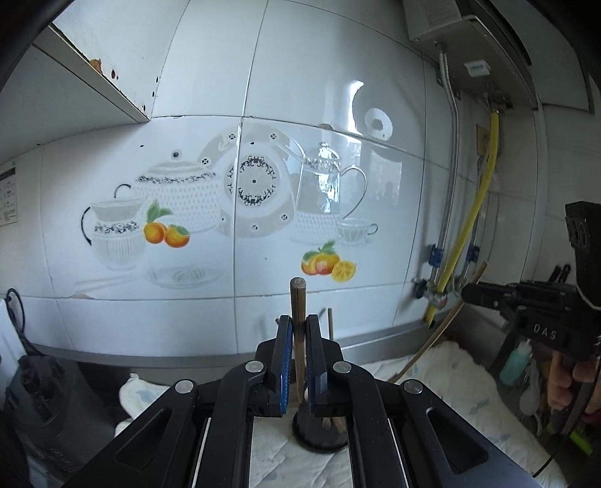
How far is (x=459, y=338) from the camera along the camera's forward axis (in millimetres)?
579

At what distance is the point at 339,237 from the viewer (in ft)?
1.17

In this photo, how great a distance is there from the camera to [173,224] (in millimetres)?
266

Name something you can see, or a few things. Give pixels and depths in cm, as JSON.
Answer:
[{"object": "glossy white wall tiles", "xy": [338, 112], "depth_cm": 29.0}]

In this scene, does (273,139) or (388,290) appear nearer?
(273,139)

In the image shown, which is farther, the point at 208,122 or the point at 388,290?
the point at 388,290

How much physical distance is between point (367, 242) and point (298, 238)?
0.413 feet

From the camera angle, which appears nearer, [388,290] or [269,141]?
[269,141]

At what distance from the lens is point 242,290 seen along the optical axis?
33.0cm

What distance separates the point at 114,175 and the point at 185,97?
13.7cm

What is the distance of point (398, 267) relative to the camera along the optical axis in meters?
0.43

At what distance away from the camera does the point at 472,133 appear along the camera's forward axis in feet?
1.32

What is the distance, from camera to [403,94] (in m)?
0.31

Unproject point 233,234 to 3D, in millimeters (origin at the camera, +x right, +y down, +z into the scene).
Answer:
(-90, -36, 298)

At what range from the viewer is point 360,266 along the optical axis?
0.39 metres

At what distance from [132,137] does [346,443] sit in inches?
21.80

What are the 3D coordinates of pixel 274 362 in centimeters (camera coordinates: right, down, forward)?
(-1.0, 4.1, 8.7)

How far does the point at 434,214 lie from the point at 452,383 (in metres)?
0.40
